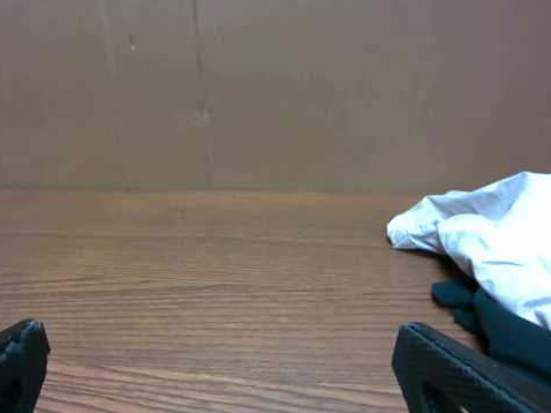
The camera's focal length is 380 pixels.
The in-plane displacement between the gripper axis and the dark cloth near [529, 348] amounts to 20.8 cm to the right and 12.2 cm down.
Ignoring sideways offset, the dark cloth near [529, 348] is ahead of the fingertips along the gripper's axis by 11.6 cm.
